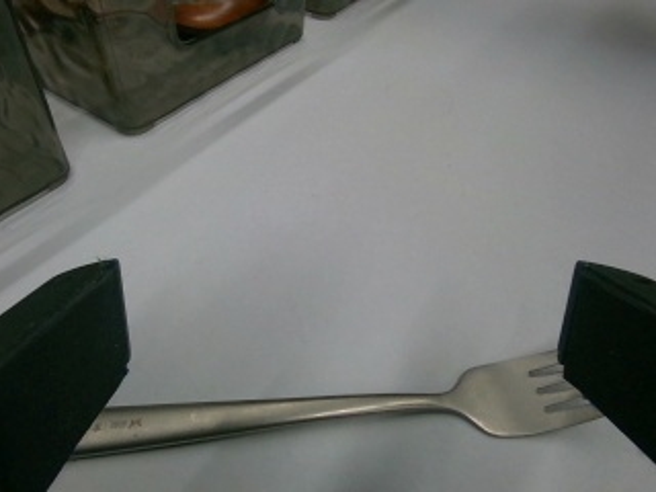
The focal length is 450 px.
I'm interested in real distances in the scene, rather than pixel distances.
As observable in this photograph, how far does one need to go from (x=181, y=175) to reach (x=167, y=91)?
48 mm

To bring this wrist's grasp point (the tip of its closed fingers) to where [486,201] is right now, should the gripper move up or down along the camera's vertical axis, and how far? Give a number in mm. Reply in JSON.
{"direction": "up", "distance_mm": 28}

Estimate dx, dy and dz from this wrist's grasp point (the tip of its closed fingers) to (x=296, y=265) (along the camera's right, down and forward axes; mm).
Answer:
(-16, 0, 57)

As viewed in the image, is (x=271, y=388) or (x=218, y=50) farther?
(x=218, y=50)

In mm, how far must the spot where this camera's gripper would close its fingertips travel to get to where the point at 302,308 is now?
49

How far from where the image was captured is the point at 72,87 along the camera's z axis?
208 millimetres

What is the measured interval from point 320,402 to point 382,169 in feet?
0.396

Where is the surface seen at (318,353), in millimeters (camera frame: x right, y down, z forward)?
(-3, 36, 148)

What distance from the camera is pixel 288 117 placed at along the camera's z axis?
0.769ft

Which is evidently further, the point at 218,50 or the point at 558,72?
the point at 558,72

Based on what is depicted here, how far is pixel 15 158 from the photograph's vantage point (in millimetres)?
161

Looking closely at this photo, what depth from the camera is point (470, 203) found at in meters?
0.206

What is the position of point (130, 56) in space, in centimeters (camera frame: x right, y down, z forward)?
(-8.5, -8.1, 18.5)

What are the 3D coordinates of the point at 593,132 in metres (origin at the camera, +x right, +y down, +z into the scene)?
(0.149, -0.064, 0.258)

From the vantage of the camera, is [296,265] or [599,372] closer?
[599,372]

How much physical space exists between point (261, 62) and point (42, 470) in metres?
0.254

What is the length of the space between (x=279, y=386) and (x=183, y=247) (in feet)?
0.221

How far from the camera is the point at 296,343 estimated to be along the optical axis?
149mm

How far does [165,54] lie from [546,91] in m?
0.227

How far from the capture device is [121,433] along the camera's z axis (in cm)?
12.0

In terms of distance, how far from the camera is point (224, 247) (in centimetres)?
17.2

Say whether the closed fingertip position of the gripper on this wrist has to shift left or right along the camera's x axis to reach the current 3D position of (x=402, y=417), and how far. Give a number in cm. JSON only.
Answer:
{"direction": "right", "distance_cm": 1.9}

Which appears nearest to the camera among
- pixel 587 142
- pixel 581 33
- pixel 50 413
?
pixel 50 413

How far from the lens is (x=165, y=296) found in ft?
0.506

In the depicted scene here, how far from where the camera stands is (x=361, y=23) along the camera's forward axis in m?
0.322

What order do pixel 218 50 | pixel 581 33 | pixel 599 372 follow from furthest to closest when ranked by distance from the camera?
pixel 581 33
pixel 218 50
pixel 599 372
